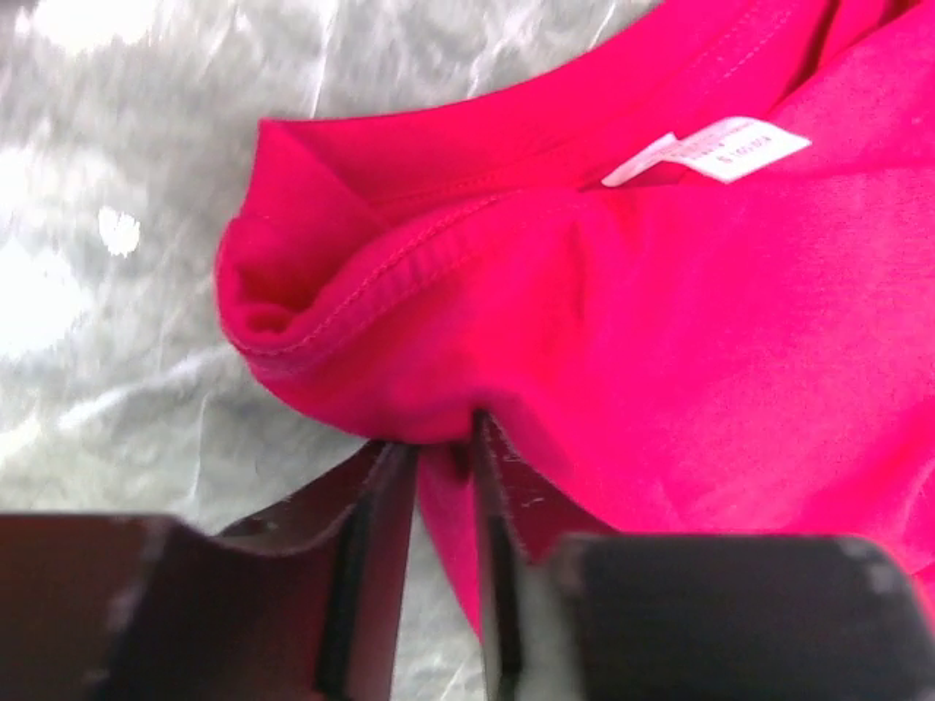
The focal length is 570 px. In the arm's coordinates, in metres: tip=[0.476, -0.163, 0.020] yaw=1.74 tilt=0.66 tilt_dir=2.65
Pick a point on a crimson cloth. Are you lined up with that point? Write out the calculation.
Crimson cloth: pixel (703, 354)
Where the gripper would land if lowered vertically: (442, 422)
Gap right in the image ≈ 0.086 m
Gap up in the image ≈ 0.007 m
Image right, in the arm's axes = (cos(yaw), sin(yaw)) = (cos(1.74), sin(1.74)) = (-0.168, 0.986)
Image up, in the arm's axes = (-sin(yaw), cos(yaw)) = (-0.986, -0.168)
Move = gap right × image right + gap up × image up = 0.086 × (-0.168, 0.986) + 0.007 × (-0.986, -0.168) = (-0.021, 0.084) m
New position = tip + move = (0.476, -0.163) + (-0.021, 0.084) = (0.455, -0.079) m
Distance to move = √((-0.021)² + 0.084²) = 0.087 m
Lined up (within 0.02 m)? 0.087 ≥ 0.02, so no
